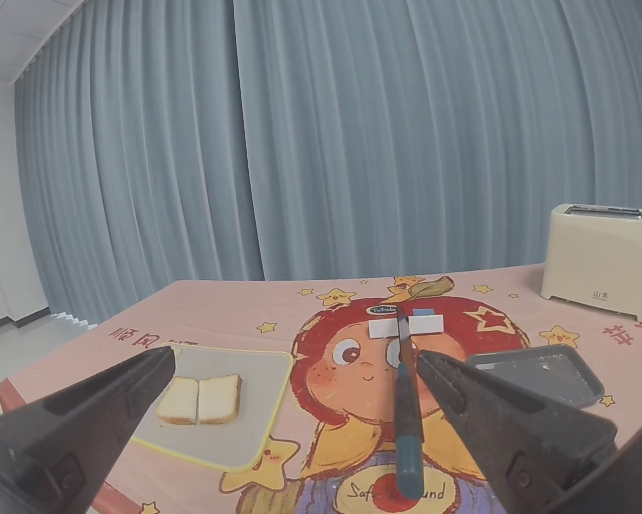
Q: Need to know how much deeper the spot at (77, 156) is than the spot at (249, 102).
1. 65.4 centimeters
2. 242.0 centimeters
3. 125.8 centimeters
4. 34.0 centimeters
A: 4.
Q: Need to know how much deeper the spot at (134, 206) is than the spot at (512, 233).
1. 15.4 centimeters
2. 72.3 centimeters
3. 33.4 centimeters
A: 3.
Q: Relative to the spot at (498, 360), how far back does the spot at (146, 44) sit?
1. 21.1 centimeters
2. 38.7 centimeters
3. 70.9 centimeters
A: 3.
